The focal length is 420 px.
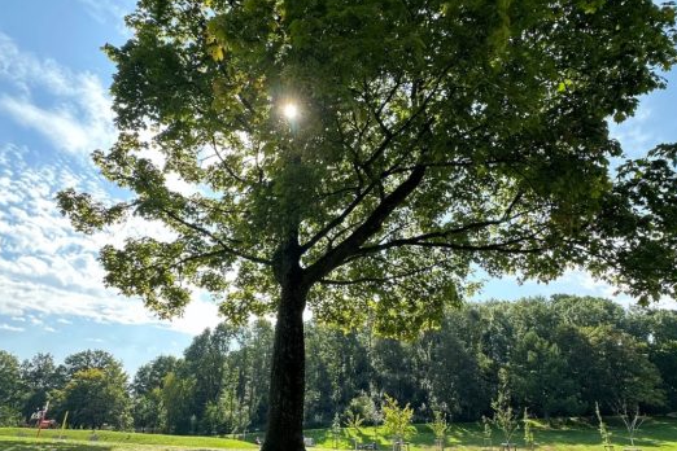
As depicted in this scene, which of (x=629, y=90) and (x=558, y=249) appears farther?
(x=558, y=249)

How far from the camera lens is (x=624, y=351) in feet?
221

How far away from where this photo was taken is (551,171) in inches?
303

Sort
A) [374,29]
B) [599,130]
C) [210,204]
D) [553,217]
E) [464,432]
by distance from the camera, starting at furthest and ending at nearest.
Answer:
1. [464,432]
2. [210,204]
3. [553,217]
4. [599,130]
5. [374,29]

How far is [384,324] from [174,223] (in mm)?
8709

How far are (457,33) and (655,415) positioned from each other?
8889 cm

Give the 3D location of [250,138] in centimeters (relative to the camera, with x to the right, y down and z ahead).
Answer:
(-229, -228, 1108)

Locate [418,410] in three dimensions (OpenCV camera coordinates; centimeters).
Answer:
(1438, 3340, 7600)

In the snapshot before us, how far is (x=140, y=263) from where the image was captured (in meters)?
14.0

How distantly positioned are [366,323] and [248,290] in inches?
210

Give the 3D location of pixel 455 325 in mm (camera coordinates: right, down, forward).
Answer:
(21806, 18731, 78613)

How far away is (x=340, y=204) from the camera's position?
402 inches

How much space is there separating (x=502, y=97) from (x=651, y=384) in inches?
3131

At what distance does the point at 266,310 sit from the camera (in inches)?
689

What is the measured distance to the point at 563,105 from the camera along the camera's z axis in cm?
848

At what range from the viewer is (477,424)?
6495 cm

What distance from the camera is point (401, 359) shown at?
79144 mm

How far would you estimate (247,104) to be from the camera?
10.6 m

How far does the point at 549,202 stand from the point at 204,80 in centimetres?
857

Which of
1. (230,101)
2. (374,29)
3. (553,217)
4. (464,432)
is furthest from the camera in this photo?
(464,432)

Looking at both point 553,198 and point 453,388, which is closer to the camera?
point 553,198

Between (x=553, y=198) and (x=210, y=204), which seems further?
(x=210, y=204)

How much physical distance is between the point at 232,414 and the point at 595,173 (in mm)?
74679
